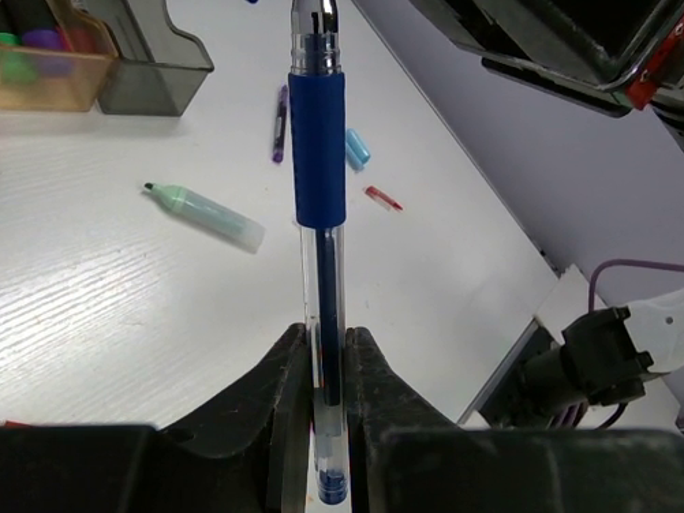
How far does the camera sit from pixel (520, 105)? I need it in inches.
I'd estimate 30.9 inches.
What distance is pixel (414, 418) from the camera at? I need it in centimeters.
Approximately 8.1 centimeters.
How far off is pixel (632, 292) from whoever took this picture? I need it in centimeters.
Estimated at 77.9 centimeters.
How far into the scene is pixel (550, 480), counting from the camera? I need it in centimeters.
Looks like 3.1 centimeters.
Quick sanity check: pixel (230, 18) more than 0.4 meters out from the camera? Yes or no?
Yes.
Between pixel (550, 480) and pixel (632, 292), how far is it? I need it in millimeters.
Around 857 millimeters, point to point.
